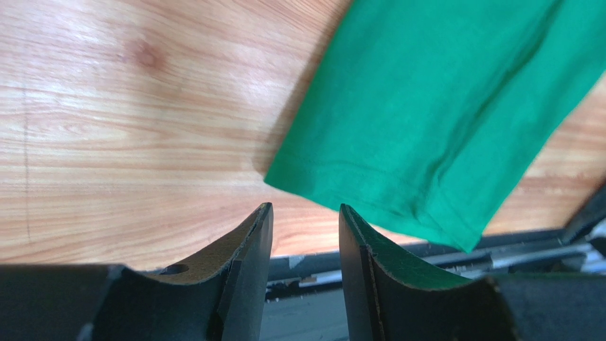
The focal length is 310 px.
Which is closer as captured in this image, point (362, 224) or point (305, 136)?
point (362, 224)

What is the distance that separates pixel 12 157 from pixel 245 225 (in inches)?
4.04

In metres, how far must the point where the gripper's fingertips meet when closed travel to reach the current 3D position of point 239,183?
0.05

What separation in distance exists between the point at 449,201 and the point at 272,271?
15.9 cm

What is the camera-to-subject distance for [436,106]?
0.21 meters

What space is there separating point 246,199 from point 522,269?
1.293ft

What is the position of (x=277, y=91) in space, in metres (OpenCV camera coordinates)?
(-0.016, -0.043, 0.160)

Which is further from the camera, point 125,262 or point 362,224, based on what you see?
point 125,262

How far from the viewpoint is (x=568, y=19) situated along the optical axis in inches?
9.00

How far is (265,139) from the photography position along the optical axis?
17.0 centimetres

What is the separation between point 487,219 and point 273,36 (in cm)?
26.7

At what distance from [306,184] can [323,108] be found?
0.158ft

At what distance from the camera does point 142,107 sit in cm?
13.7

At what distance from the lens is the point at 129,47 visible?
12.6 cm

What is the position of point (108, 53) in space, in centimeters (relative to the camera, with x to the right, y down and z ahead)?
(-8.1, -4.9, 12.3)

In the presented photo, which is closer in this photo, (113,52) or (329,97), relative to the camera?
(113,52)

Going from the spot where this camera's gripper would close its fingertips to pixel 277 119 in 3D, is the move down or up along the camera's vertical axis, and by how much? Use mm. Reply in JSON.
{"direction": "up", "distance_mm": 48}

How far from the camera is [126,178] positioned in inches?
5.79

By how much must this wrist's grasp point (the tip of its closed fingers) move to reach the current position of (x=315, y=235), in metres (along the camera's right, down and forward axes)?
(0.006, 0.024, 0.067)

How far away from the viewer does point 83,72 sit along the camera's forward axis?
123 mm

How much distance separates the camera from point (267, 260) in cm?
12.5

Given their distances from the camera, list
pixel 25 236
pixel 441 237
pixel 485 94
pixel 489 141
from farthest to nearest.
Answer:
pixel 441 237
pixel 489 141
pixel 485 94
pixel 25 236

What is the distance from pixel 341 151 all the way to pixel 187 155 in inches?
3.57

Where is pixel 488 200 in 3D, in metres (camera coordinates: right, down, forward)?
(0.172, 0.025, 0.289)

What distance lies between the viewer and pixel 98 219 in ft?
0.49

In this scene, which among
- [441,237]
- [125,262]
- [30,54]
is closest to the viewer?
[30,54]

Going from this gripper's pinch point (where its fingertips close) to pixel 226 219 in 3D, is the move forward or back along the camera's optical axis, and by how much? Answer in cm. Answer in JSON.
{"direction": "forward", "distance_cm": 3.1}
